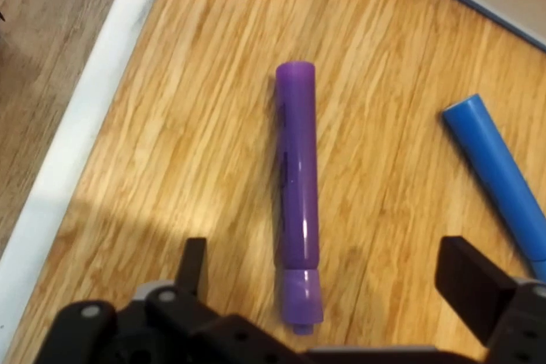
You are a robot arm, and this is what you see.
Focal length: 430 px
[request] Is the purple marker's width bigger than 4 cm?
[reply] no
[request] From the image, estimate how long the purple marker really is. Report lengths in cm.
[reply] 12.1
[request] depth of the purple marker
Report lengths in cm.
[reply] 18.8
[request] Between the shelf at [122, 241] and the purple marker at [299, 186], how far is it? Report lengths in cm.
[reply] 8.0
